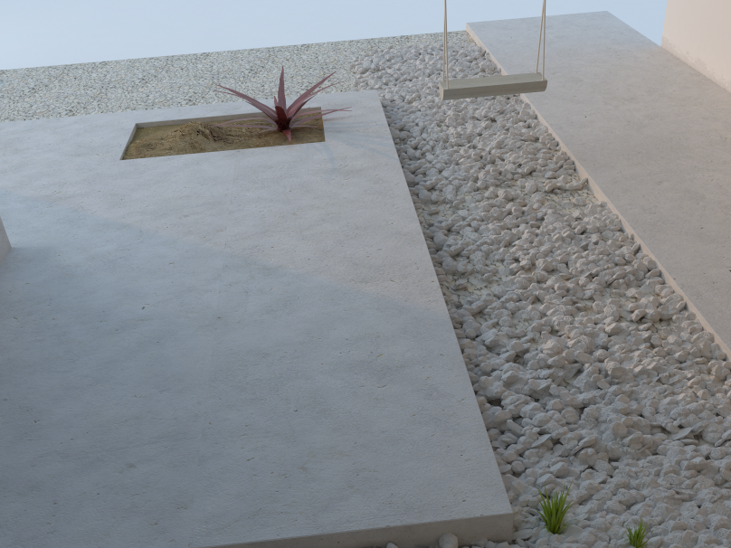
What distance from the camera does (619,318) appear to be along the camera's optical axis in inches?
108

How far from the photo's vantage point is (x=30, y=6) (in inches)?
454

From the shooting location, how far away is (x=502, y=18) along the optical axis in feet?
30.4

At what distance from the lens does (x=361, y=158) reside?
12.7ft

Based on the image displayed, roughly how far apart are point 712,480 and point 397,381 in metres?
0.89

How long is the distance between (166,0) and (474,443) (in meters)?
10.5

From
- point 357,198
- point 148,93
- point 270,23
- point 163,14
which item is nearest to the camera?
point 357,198

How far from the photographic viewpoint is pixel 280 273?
9.65ft

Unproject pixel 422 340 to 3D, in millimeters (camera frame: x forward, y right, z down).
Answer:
(2503, 178, 209)

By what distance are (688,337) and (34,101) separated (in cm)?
446

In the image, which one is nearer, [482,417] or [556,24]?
[482,417]

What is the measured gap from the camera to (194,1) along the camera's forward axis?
11.1 m

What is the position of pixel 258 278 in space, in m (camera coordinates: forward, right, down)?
(2.92, -0.39, 0.02)

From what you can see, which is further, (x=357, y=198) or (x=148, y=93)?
(x=148, y=93)

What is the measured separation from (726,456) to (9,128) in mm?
4062

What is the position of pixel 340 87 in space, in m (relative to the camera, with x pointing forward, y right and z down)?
(5.24, -0.16, -1.17)

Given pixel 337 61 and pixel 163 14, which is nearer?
pixel 337 61

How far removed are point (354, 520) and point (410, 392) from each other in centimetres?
51

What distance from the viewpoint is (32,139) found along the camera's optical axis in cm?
439

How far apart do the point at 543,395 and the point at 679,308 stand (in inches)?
27.6

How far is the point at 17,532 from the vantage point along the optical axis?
1.89m

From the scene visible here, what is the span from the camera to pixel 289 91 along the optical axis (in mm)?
5227

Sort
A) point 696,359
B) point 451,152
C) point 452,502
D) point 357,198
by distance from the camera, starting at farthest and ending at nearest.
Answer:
point 451,152
point 357,198
point 696,359
point 452,502
